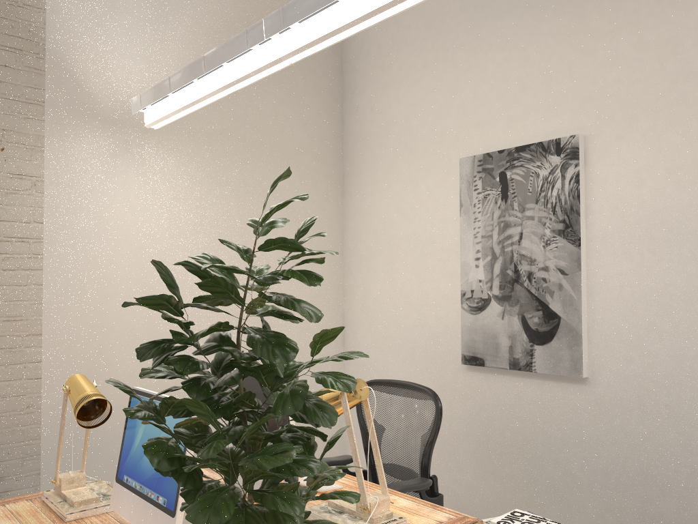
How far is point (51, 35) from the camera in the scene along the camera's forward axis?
3.06 m

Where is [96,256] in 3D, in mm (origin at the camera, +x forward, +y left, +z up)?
(3176, 1327, 76)

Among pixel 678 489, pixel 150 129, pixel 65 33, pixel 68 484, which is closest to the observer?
pixel 68 484

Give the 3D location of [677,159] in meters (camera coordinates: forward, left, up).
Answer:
(2.65, -1.44, 0.49)

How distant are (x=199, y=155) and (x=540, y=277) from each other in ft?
6.76

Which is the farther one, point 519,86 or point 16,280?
point 519,86

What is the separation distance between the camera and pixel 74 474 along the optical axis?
238 cm

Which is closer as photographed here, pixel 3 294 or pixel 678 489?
pixel 678 489

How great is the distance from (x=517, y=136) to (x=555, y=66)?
394 millimetres

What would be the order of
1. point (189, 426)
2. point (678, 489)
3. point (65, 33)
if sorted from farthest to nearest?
point (65, 33) > point (678, 489) > point (189, 426)

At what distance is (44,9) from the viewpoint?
3.04m

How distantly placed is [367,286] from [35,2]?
2487 mm

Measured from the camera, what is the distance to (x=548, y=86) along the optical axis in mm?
3126

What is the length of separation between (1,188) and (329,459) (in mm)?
2082

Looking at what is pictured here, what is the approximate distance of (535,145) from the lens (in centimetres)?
312

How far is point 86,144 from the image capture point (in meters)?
3.16

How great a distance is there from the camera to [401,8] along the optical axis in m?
1.78

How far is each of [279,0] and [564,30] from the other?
1902mm

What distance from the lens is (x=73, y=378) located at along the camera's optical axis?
2303mm

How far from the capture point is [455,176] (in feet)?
11.7

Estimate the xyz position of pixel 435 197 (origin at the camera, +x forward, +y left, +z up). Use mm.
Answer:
(3681, -529, 449)

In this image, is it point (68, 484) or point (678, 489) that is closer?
point (68, 484)

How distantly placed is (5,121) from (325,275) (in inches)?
83.2
